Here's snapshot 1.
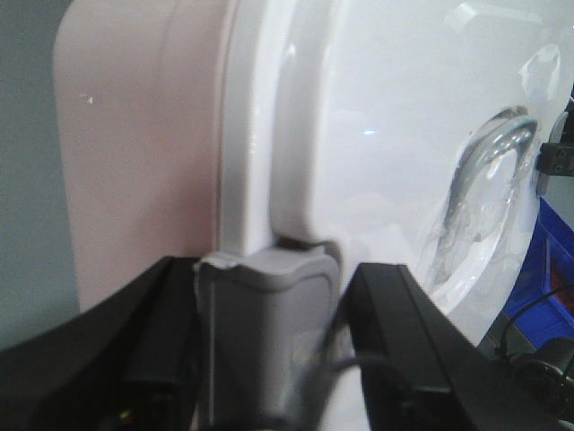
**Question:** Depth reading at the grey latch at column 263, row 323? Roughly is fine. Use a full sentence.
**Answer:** Judging by eye, the grey latch at column 263, row 323 is 91 millimeters from the camera.

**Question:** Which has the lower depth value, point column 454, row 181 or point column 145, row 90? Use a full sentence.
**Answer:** Checking point column 454, row 181 against point column 145, row 90, the one with less depth is point column 145, row 90.

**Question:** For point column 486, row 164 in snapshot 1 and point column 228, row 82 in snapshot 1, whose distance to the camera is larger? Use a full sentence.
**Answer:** For point column 486, row 164 in snapshot 1 versus point column 228, row 82 in snapshot 1, the deeper object is point column 486, row 164 in snapshot 1.

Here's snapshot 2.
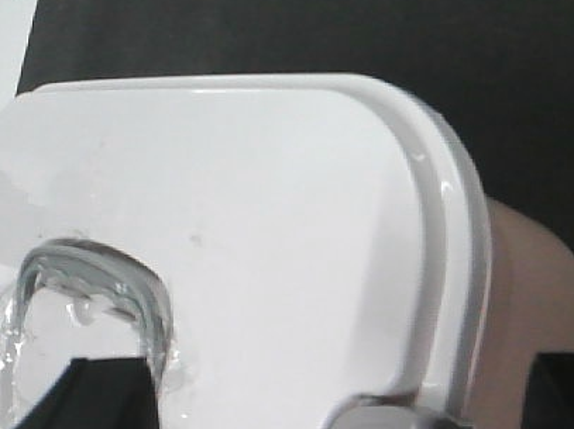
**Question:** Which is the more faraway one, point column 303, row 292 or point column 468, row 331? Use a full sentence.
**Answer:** Comparing point column 468, row 331 and point column 303, row 292, the more distant object is point column 303, row 292.

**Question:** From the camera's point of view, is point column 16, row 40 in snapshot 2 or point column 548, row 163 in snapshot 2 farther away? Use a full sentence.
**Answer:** Of point column 548, row 163 in snapshot 2 and point column 16, row 40 in snapshot 2, the one sitting further away is point column 16, row 40 in snapshot 2.

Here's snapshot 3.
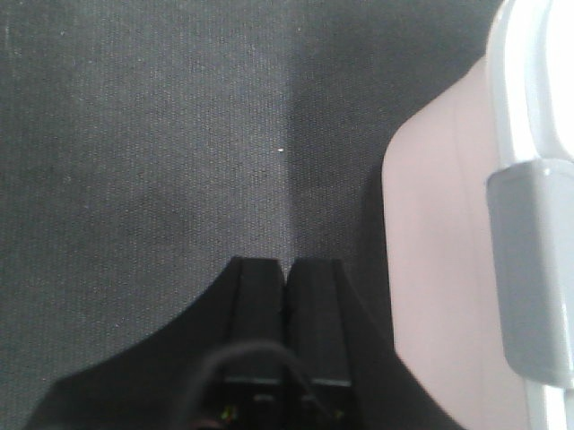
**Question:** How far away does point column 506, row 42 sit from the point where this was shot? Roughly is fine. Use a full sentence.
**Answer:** In this image, the depth of point column 506, row 42 is roughly 151 millimeters.

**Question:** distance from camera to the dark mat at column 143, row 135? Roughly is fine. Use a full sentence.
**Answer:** The dark mat at column 143, row 135 sits 266 millimeters from the camera.

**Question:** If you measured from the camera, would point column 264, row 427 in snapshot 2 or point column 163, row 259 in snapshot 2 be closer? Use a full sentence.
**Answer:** Point column 264, row 427 in snapshot 2 and point column 163, row 259 in snapshot 2 differ in depth, and the closer of them is point column 264, row 427 in snapshot 2.

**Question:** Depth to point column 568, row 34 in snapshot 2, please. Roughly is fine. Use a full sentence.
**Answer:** From the lens, point column 568, row 34 in snapshot 2 is about 314 millimeters away.

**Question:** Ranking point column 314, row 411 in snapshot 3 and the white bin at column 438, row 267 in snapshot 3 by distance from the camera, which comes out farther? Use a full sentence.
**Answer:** Looking at point column 314, row 411 in snapshot 3 and the white bin at column 438, row 267 in snapshot 3, the one further back is the white bin at column 438, row 267 in snapshot 3.

